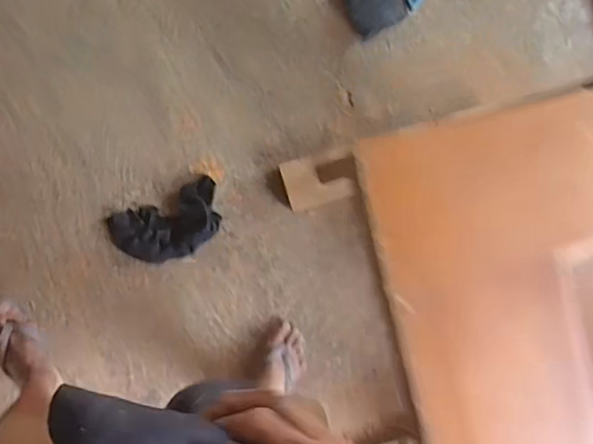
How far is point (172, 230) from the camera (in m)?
1.14
